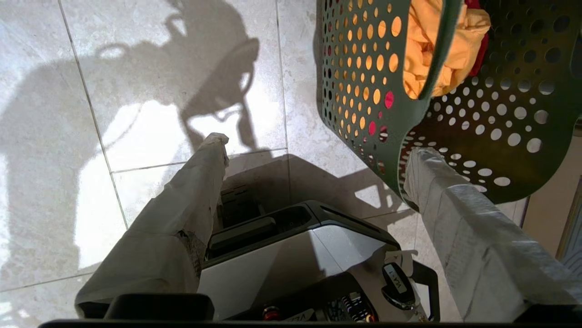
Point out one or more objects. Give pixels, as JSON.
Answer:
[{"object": "basket", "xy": [364, 90]}]

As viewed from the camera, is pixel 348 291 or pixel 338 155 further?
pixel 338 155

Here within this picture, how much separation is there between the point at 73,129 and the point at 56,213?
16.7 centimetres

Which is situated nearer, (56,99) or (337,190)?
(56,99)

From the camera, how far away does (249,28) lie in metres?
0.579

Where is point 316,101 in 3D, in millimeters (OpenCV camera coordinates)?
(54, -145, 651)

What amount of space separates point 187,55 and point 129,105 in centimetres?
14.3

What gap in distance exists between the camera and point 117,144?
1.823 ft

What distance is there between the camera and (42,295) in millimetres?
575

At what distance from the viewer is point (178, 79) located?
0.562 m

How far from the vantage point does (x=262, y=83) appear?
0.612 meters

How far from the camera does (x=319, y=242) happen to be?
0.411 meters

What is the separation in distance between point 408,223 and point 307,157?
374 mm

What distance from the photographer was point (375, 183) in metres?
0.749

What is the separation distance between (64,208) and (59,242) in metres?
0.072

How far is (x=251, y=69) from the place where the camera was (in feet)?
1.965

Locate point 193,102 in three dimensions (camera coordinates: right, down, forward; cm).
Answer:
(-19.3, -12.7, 58.1)

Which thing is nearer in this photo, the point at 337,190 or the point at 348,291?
the point at 348,291
